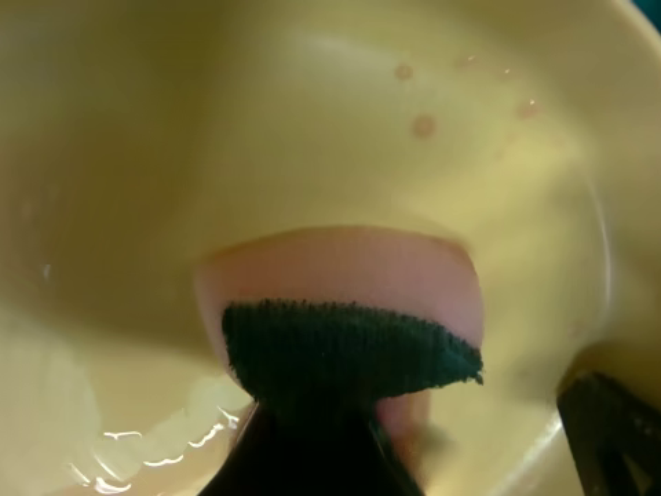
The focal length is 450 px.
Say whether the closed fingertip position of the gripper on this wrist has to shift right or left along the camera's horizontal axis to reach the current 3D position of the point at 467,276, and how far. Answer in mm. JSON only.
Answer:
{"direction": "right", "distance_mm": 35}

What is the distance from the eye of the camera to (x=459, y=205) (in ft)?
0.287

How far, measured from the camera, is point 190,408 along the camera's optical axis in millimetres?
97

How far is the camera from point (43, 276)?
7.7cm

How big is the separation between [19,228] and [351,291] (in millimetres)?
58

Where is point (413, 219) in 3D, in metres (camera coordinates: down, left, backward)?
(-0.005, -0.016, -0.087)

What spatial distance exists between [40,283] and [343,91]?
0.063 metres

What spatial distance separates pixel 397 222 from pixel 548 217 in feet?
0.101

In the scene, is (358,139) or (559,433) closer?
(358,139)

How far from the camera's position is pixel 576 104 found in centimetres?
7.7

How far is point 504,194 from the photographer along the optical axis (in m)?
0.088

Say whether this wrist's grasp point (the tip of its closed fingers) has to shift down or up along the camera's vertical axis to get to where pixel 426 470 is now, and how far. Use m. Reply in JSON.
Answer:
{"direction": "down", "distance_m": 0.026}

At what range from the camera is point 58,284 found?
3.09 inches

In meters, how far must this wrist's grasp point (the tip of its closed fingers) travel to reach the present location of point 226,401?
0.017

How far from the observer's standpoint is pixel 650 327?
9.7cm

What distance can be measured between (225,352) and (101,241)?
3.1 centimetres

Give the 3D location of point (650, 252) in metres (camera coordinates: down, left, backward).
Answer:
(0.001, -0.061, -0.089)

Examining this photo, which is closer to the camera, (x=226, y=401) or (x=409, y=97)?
(x=409, y=97)

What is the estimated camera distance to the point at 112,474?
100 millimetres

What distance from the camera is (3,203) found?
69 millimetres

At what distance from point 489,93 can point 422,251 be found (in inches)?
1.21

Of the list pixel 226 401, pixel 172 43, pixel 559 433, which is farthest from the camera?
pixel 559 433

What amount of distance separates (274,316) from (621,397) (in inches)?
3.13

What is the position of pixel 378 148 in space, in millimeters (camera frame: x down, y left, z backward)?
(-17, -8, -78)

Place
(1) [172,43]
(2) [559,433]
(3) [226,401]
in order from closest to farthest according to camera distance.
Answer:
(1) [172,43] < (3) [226,401] < (2) [559,433]

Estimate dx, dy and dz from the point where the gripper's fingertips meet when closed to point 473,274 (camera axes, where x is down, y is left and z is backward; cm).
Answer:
(-2.8, -3.7, -0.1)
